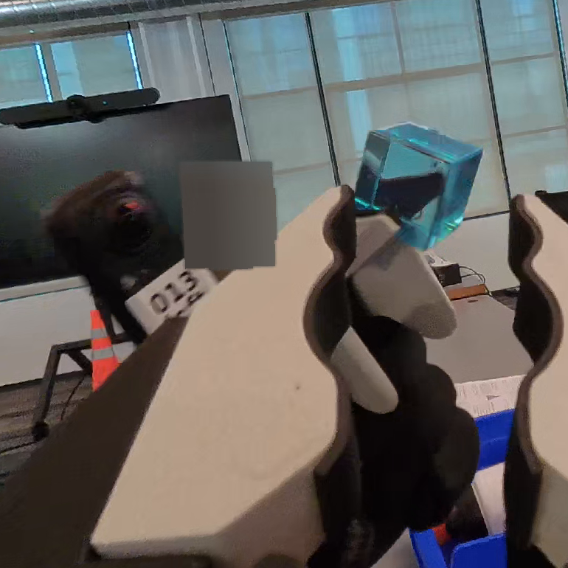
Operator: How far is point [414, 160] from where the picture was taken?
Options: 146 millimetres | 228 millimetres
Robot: 146 millimetres
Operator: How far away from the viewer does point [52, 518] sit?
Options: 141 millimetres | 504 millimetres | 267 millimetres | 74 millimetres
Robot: 74 millimetres
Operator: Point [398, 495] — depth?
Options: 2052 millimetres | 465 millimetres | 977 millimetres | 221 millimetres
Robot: 221 millimetres
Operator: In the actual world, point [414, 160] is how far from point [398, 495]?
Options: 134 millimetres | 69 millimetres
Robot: 134 millimetres
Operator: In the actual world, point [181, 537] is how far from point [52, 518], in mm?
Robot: 15 millimetres.
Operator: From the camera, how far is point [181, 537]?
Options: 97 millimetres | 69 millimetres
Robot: 69 millimetres
